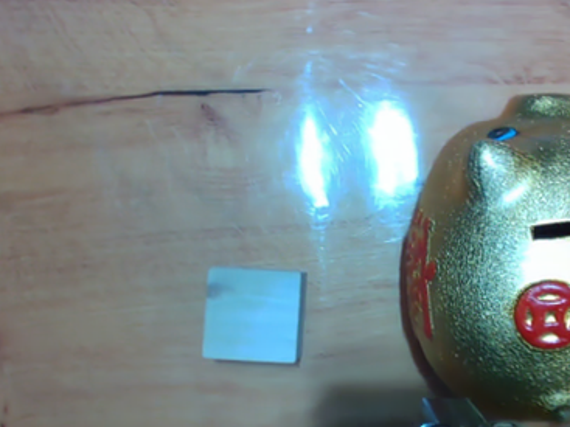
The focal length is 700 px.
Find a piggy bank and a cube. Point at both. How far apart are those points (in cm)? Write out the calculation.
Piggy bank: at (547, 263), depth ≈ 29.8 cm
Cube: at (252, 314), depth ≈ 37.5 cm
Offset across the image ≈ 13.6 cm
Depth offset = 37.5 − 29.8 = 7.7 cm
Distance = √(offset across the image² + depth offset²) = √(13.6² + 7.7²) = 15.6 cm
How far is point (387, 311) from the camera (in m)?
0.419
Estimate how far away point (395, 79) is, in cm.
42.0
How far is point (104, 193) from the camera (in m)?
0.422
